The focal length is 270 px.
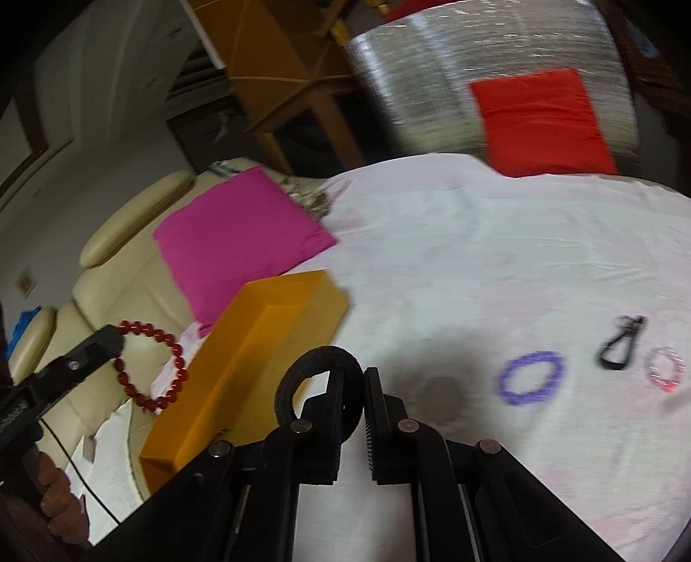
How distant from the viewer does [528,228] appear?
31.1 cm

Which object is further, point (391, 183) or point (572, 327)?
point (391, 183)

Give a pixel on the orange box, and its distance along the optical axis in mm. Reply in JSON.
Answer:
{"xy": [258, 346], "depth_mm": 392}

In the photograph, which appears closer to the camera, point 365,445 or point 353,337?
point 365,445

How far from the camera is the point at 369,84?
0.761 m

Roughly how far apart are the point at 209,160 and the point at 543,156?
181.45 inches

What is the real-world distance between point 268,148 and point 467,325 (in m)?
1.111

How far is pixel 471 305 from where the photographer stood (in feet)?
0.867

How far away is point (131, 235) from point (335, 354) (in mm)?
902

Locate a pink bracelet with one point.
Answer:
(665, 369)

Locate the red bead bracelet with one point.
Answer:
(151, 368)

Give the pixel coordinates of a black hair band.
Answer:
(311, 368)

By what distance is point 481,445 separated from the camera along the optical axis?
0.221ft

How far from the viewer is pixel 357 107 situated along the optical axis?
81.9cm

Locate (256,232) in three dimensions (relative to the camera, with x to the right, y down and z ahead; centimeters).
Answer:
(-21.0, -16.5, 56.2)

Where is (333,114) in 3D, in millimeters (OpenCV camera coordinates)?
(-57, -668, 757)

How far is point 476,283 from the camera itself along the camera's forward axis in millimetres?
284

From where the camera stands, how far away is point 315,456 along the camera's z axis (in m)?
0.071

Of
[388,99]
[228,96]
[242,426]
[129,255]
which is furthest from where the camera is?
[228,96]

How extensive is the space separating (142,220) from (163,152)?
3810 mm

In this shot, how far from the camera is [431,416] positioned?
199 mm

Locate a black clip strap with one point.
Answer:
(620, 348)

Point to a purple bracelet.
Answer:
(531, 377)
